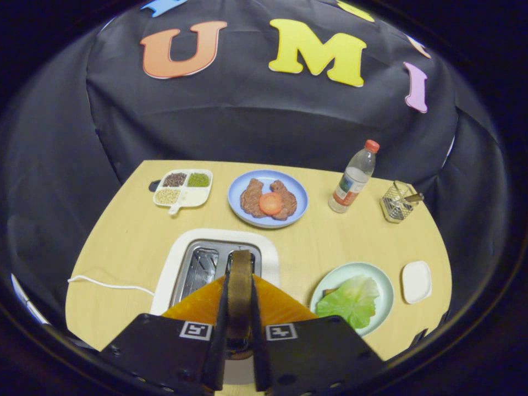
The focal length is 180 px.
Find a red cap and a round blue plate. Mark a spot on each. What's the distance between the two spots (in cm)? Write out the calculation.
Red cap: pixel (373, 146), depth: about 28.8 cm
Round blue plate: pixel (265, 175), depth: about 51.9 cm
Offset in the image plane: about 22.0 cm
Depth offset = 51.9 - 28.8 = 23.1 cm
Distance = sqrt(offset in the image plane^2 + depth offset^2) = sqrt(22.0^2 + 23.1^2) = 31.9 cm
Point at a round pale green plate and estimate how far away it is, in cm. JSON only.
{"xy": [351, 270], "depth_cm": 29.4}
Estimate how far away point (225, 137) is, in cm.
62.6
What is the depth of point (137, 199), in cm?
44.4
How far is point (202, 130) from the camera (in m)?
0.598
